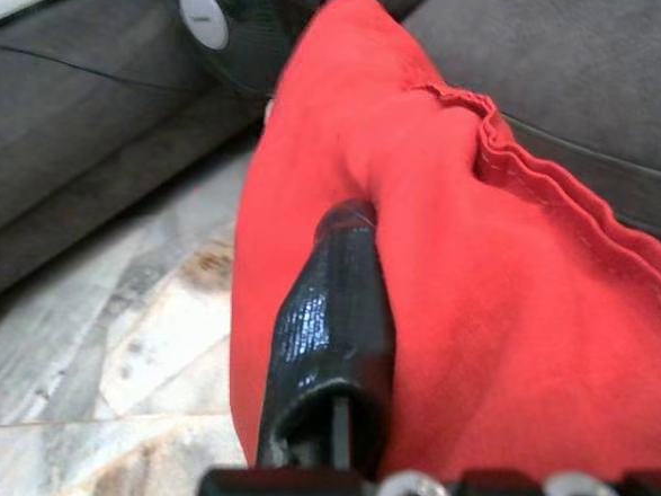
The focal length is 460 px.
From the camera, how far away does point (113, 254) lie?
3.561ft

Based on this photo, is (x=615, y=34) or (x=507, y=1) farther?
(x=507, y=1)

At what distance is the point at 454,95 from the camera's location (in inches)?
4.53

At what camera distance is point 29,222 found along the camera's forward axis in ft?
3.109

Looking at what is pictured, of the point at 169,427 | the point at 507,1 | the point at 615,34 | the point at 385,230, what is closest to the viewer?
the point at 385,230

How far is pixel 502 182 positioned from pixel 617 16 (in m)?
0.303

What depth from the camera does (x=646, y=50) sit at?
0.281 metres

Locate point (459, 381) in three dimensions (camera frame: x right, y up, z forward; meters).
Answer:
(0.016, -0.017, 0.057)

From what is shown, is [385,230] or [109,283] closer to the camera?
[385,230]

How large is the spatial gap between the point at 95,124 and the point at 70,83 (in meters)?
0.081

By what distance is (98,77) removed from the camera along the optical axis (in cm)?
86.4

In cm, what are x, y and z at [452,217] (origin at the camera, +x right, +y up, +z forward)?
(1.8, 0.5, 6.9)

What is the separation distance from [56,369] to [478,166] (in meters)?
1.018

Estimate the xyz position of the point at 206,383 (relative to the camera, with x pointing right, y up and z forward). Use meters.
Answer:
(-0.204, -0.223, 0.758)

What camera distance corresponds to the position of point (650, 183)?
28.4 centimetres

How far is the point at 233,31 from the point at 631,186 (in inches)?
24.99

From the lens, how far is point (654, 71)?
27.6 cm

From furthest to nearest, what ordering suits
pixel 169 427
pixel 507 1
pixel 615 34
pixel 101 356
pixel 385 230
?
pixel 101 356
pixel 169 427
pixel 507 1
pixel 615 34
pixel 385 230

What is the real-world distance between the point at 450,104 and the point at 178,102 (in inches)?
37.73

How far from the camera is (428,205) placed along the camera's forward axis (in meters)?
0.071

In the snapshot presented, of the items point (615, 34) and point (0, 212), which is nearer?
point (615, 34)

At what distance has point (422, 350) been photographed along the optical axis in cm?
5.7

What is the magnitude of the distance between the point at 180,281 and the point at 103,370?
0.704ft
